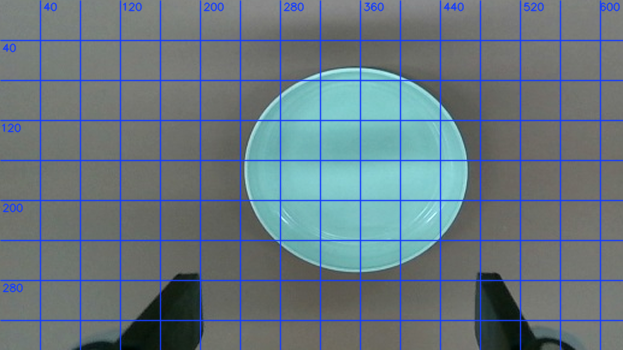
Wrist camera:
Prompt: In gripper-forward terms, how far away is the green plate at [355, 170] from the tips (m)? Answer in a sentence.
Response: Counting only the direction the gripper points, the green plate at [355, 170] is ahead of the jaw tips by 0.271 meters.

